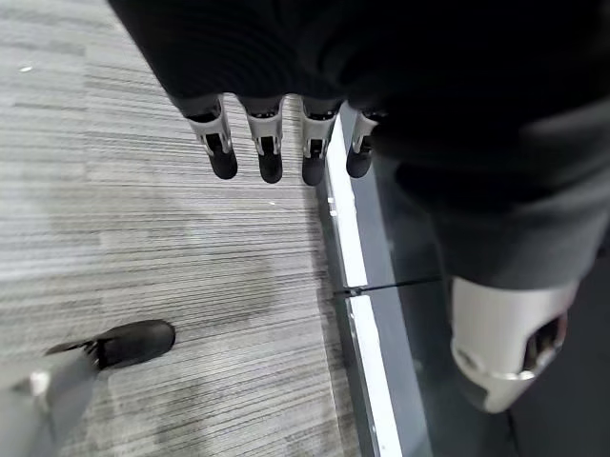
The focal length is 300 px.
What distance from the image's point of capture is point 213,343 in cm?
56.1

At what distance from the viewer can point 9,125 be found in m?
0.50

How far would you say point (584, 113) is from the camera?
0.120 ft

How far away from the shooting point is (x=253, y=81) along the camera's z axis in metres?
0.08

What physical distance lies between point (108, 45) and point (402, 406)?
888 mm

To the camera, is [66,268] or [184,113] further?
[66,268]

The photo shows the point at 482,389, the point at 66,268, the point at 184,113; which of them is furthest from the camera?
the point at 66,268

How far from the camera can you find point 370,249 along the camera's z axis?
1.833 feet

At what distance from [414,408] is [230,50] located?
1.971 ft

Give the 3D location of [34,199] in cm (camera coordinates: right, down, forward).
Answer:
(-46.3, -7.8, 49.5)

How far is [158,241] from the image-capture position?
1.826 ft

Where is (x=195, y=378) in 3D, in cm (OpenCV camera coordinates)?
(-21.0, 23.9, 53.9)

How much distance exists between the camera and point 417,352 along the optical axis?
1.823ft

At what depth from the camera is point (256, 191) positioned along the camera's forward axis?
0.65 meters

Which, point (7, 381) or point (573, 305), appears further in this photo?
point (573, 305)

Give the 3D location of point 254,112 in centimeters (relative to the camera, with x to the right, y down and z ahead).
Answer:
(-2.6, -6.2, 13.8)

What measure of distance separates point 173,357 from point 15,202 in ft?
1.19

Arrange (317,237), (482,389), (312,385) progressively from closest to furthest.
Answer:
1. (482,389)
2. (312,385)
3. (317,237)

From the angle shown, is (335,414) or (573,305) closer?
(573,305)

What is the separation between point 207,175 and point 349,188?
0.29m

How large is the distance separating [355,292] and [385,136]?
49.7 centimetres

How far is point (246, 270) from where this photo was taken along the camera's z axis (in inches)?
24.05

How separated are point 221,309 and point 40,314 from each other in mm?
276
